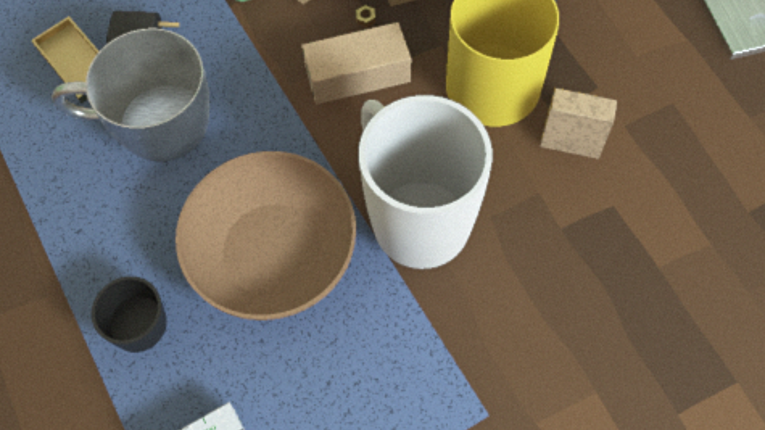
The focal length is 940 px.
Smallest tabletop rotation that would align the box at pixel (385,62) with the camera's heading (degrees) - 77 degrees
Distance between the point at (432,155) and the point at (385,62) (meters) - 0.099 m
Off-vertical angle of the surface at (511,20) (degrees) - 0 degrees
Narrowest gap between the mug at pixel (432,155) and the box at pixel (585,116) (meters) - 0.077 m
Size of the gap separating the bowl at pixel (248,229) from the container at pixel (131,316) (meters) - 0.022 m
